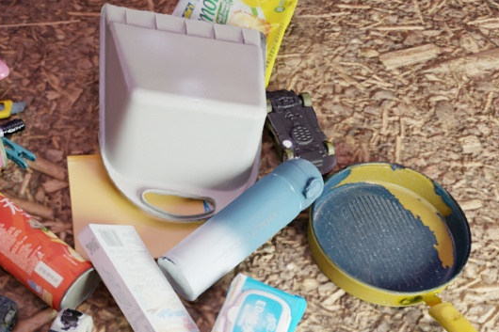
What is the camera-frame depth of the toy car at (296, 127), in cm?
113.5
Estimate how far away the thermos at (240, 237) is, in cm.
101.8
